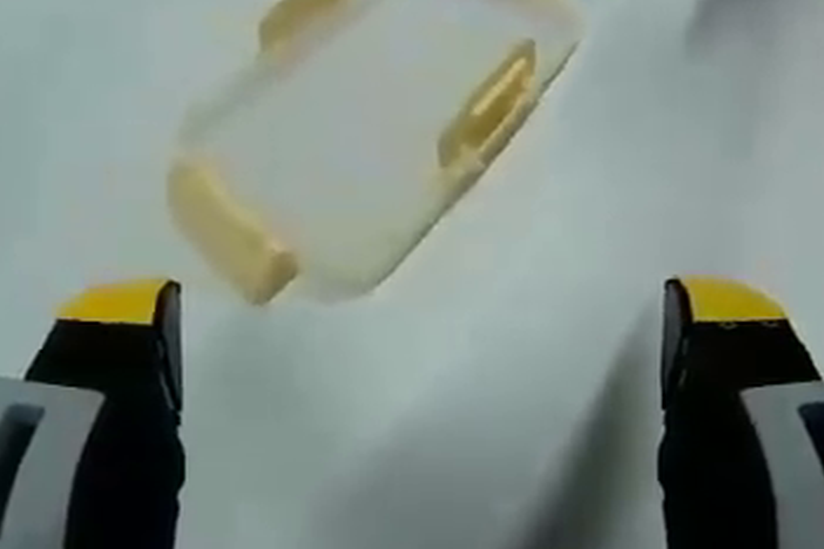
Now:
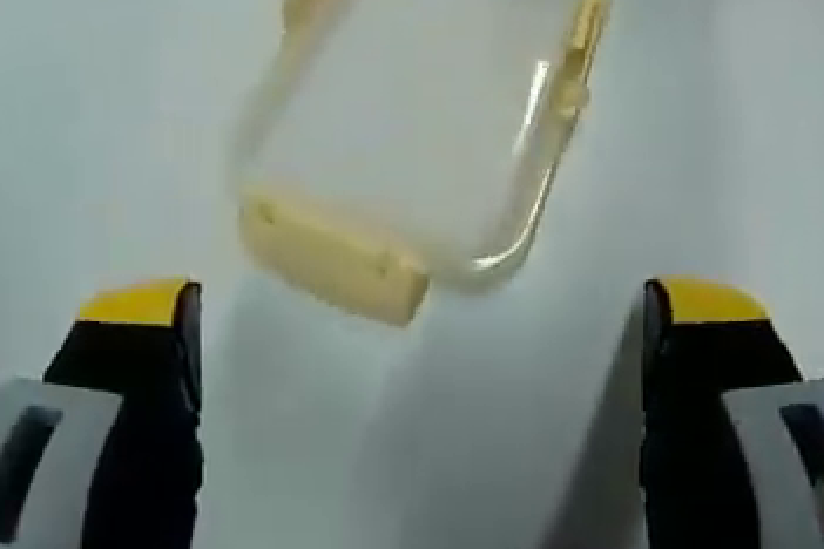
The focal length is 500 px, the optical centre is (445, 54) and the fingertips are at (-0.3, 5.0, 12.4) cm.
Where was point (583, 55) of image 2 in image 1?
[490, 125]
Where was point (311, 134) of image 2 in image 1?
[248, 134]
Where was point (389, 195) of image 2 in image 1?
[291, 195]
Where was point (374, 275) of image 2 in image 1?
[246, 248]
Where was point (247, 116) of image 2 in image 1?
[200, 108]
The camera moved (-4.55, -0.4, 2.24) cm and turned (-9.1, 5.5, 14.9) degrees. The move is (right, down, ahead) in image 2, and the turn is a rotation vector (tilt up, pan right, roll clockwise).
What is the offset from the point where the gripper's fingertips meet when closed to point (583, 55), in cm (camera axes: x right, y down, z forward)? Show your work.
Same point in image 1: (490, 125)
Lens distortion: small
Without the rotation = (490, 125) rotated by (9.1, -5.5, -14.9) degrees = (448, 38)
Parallax in x = 448 - 583 = -135 px
Pixels from centre = 448 - 445 = 3 px
Depth = (focal length * move right - pixels from centre * move ahead) / parallax = (500 * (-4.55) - 3 * 2.24) / (-135) = (-2275 - 6.72) / (-135) = -2281.72 / (-135) = 16.9 cm
Right of the camera = (x - centre x) * depth / focal length = (583 - 445) * 16.9 / 500 = 4.7 cm
Down from the camera = (y - centre y) * depth / focal length = (55 - 54) * 16.9 / 500 = 0.0 cm
From the fingertips = (right, down, depth) - fingertips = (4.7, 0.0, 16.9) - (-0.3, 5.0, 12.4) = (5.0, -5.0, 4.5) cm
Between the fingers? no
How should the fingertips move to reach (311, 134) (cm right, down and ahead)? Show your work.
Same point in image 1: (248, 134)
Lens distortion: small
Without the rotation = (248, 134) rotated by (9.1, -5.5, -14.9) degrees = (213, 111)
Parallax in x = 213 - 311 = -98 px
Pixels from centre = 213 - 445 = -232 px
Depth = (focal length * move right - pixels from centre * move ahead) / parallax = (500 * (-4.55) - (-232) * 2.24) / (-98) = (-2275 - (-519.68)) / (-98) = -1755.32 / (-98) = 17.9 cm
Right of the camera ~ -5.0 cm
Down from the camera ~ 3.0 cm
From the fingertips = (right, down, depth) - fingertips = (-5.0, 3.0, 17.9) - (-0.3, 5.0, 12.4) = (-4.7, -2.0, 5.5) cm
Between the fingers? no
